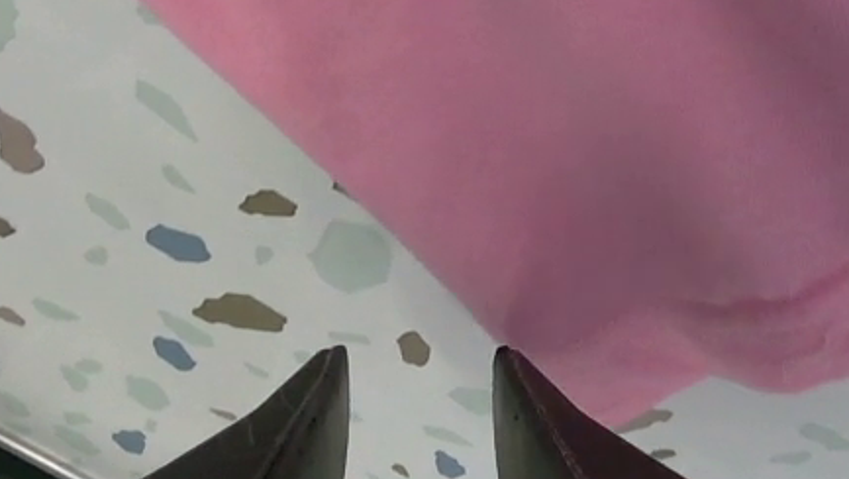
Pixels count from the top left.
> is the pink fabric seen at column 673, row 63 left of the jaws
No.
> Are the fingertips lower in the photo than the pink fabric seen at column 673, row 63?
Yes.
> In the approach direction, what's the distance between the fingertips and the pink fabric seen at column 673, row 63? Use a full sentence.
The along-axis distance from the fingertips to the pink fabric seen at column 673, row 63 works out to 0.015 m.
